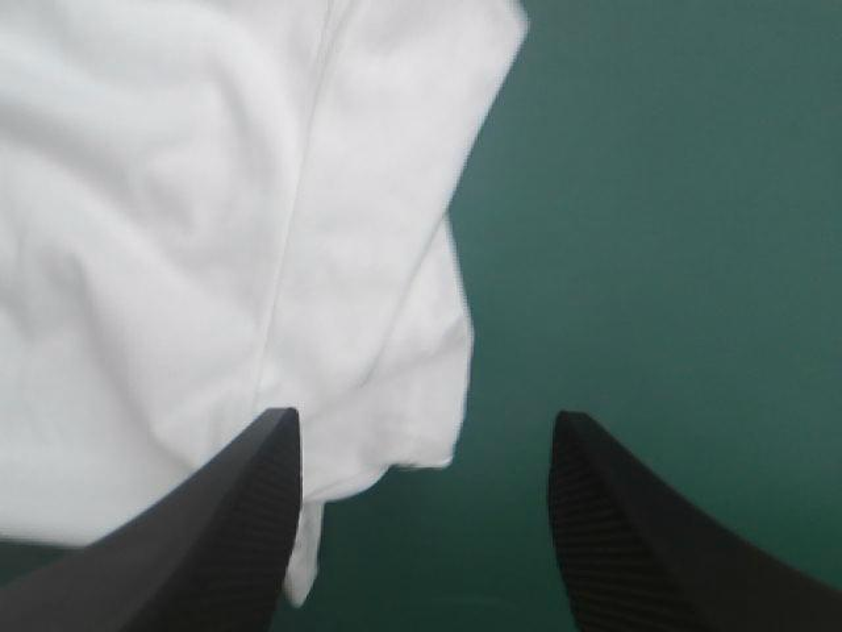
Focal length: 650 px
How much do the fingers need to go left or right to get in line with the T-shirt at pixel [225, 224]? Left by 7.9 cm
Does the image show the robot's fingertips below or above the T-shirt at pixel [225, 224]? Below
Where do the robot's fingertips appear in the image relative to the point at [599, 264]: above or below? Below
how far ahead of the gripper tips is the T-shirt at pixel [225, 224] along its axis 14.6 cm
